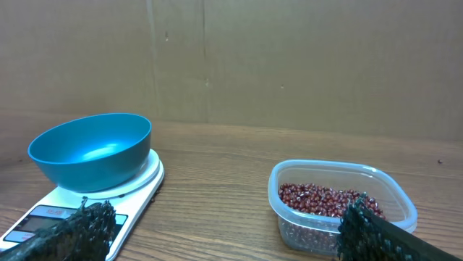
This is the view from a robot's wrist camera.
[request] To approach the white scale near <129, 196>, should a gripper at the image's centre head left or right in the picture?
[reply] left
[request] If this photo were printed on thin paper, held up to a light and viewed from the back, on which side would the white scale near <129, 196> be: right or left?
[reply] right
